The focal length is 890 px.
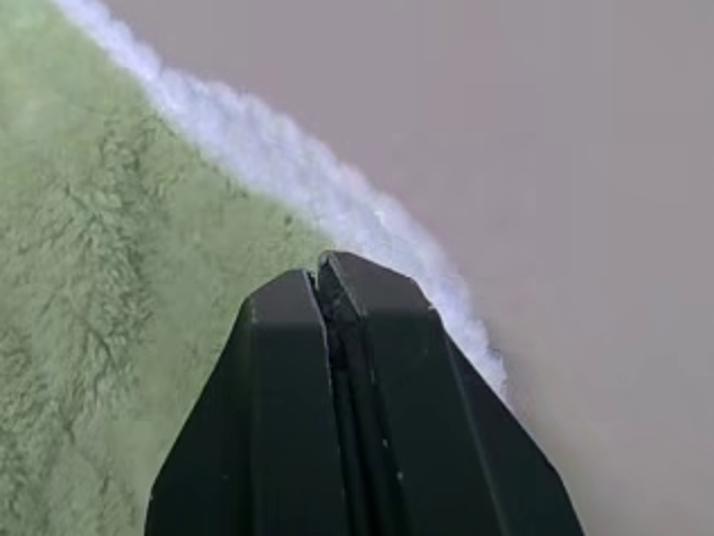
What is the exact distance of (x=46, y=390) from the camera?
0.353 feet

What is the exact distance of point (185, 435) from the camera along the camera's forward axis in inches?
2.71

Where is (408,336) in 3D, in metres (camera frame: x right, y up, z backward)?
(0.004, -0.006, -0.074)

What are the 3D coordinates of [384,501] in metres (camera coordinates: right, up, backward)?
(0.002, -0.016, -0.063)

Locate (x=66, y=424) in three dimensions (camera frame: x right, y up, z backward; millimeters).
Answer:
(-35, -19, -105)

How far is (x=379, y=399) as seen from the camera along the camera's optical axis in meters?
0.068

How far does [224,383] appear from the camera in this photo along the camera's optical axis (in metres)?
0.074

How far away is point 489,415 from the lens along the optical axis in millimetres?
70

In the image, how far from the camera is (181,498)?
0.210ft

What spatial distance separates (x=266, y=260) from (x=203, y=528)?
6.6 cm

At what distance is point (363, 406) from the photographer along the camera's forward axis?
69 mm

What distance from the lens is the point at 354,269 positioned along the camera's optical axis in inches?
3.48

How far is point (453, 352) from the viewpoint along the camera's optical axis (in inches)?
2.93
